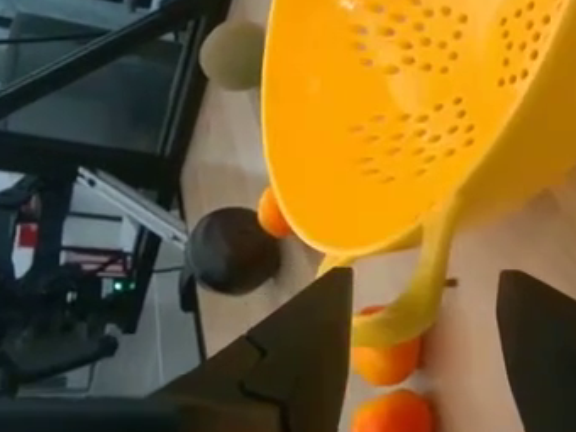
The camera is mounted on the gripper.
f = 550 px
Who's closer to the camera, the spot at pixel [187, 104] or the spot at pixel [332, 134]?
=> The spot at pixel [332, 134].
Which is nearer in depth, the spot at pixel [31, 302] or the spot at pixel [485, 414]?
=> The spot at pixel [485, 414].
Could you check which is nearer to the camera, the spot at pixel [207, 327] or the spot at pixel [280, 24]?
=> The spot at pixel [280, 24].
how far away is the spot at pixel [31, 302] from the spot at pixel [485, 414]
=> Approximately 70.8 centimetres.
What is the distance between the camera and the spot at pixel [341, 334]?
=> Approximately 8.5 centimetres.
